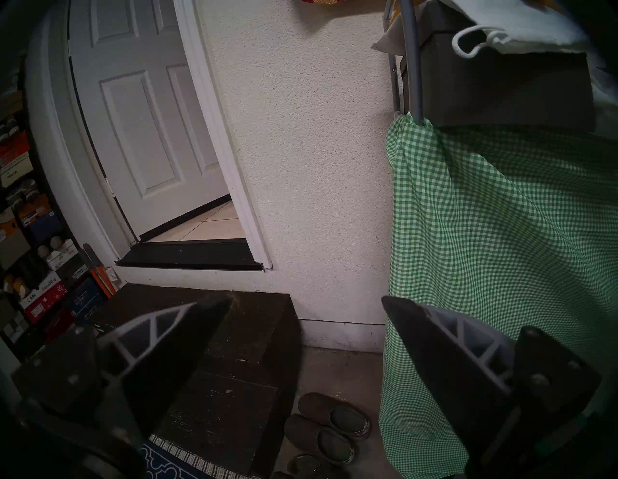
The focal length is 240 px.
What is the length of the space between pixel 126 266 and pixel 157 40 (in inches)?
45.31

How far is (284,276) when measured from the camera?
807 mm

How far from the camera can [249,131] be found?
1.894 ft

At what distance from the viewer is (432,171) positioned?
0.738 feet

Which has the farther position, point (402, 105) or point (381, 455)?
point (381, 455)

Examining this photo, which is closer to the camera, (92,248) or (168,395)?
(168,395)

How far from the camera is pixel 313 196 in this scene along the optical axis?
62.5 cm

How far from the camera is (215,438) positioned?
0.60m

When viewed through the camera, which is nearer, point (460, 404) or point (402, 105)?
point (460, 404)

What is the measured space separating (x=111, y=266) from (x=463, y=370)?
1.50 m

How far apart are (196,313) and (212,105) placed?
620mm

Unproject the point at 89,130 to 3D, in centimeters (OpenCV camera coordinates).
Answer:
(-98.7, -48.6, 86.4)

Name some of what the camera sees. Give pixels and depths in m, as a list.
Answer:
- dark chest (217, 351): 0.680 m

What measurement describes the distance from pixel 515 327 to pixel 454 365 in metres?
0.37

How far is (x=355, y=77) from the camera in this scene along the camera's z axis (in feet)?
1.51

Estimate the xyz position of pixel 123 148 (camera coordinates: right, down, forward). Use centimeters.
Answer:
(-88.1, -43.1, 99.7)

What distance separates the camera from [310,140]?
1.812ft

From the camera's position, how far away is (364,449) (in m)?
0.64
